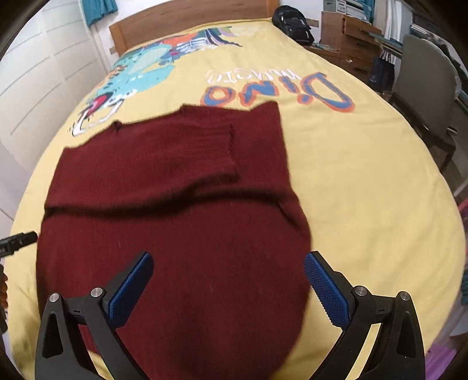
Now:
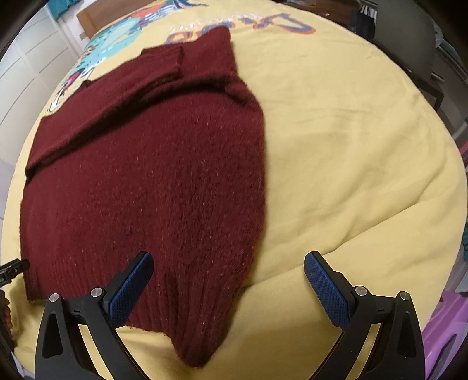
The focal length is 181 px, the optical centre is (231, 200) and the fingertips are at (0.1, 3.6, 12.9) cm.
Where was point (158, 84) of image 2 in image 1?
[210, 181]
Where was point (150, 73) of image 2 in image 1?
[199, 159]
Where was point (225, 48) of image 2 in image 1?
[279, 144]
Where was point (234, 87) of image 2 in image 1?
[289, 205]
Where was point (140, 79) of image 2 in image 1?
[189, 165]
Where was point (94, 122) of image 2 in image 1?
[136, 206]
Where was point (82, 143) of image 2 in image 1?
[117, 215]
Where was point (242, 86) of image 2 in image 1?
[296, 206]
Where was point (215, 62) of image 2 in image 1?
[272, 167]
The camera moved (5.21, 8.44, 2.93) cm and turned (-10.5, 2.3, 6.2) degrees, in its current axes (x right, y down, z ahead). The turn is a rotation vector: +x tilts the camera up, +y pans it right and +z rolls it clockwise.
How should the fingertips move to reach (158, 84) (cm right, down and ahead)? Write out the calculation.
Match in image 1: (210, 181)
Lens distortion: too large to triangulate
Estimated depth ≈ 17.2 cm
Right of the camera ≈ -8.8 cm
Down from the camera ≈ -14.0 cm
From the fingertips = (right, down, depth) - fingertips = (-8.8, -14.0, 17.2) - (0.1, 3.6, 12.9) = (-8.9, -17.6, 4.3) cm
If I closed now, would that point be between the fingertips? no
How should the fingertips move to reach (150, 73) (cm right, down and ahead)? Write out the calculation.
Match in image 1: (199, 159)
Lens distortion: too large to triangulate
Estimated depth ≈ 19.2 cm
Right of the camera ≈ -11.6 cm
Down from the camera ≈ -18.1 cm
From the fingertips = (right, down, depth) - fingertips = (-11.6, -18.1, 19.2) - (0.1, 3.6, 12.9) = (-11.7, -21.7, 6.3) cm
If I closed now, would that point be between the fingertips? no
